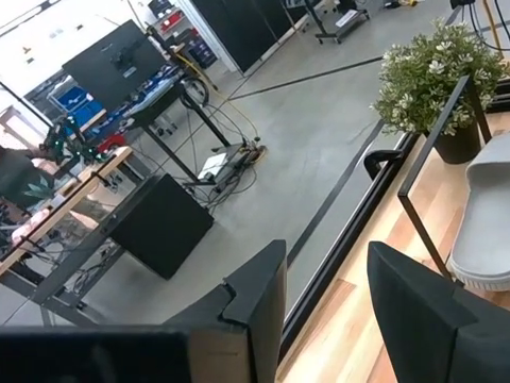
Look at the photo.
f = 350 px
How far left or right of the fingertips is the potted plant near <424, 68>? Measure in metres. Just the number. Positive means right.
0.164
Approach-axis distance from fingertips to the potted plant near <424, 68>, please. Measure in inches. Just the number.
16.0
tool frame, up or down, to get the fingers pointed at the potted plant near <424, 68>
up
